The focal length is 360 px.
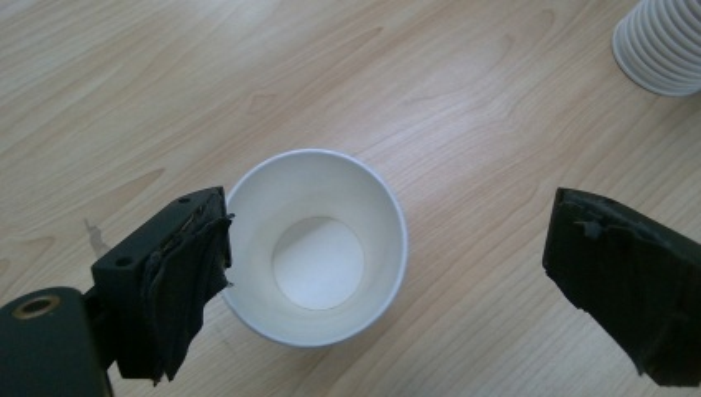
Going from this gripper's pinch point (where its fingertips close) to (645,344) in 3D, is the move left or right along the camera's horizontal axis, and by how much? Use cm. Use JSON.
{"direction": "right", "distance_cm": 3.8}

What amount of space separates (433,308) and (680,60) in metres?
0.220

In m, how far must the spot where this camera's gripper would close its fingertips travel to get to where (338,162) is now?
0.041

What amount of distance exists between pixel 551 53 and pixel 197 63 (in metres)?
0.249

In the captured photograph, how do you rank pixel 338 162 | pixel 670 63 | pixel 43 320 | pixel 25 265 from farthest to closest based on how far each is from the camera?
pixel 670 63, pixel 25 265, pixel 338 162, pixel 43 320

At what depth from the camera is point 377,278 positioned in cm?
16.0

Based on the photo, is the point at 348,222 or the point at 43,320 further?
the point at 348,222

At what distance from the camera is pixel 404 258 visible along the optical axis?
0.130m

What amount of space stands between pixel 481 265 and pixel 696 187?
0.155 metres

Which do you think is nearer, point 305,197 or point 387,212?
point 387,212

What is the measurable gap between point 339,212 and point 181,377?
121 mm

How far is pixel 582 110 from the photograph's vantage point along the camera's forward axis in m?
0.244

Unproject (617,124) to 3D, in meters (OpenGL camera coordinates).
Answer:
(0.182, 0.050, -0.242)

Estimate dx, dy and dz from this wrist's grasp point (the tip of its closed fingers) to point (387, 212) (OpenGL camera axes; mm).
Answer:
(5, 2, -31)

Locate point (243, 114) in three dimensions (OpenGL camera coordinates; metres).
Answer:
(-0.069, 0.055, -0.233)

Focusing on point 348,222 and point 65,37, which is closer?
point 348,222

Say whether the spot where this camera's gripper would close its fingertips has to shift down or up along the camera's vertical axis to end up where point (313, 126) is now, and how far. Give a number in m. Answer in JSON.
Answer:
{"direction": "up", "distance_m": 0.054}

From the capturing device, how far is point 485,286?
208 millimetres

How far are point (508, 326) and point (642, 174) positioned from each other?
137 millimetres

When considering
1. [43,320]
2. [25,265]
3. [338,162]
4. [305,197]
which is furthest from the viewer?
[25,265]

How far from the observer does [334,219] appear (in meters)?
0.215

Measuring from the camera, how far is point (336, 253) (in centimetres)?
20.9

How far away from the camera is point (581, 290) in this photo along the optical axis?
2.72 inches

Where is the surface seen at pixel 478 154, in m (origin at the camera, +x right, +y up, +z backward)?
(0.083, 0.029, -0.232)

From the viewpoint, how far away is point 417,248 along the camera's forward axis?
0.700 ft

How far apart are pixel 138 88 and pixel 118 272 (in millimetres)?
218

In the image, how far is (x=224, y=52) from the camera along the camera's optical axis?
0.808ft
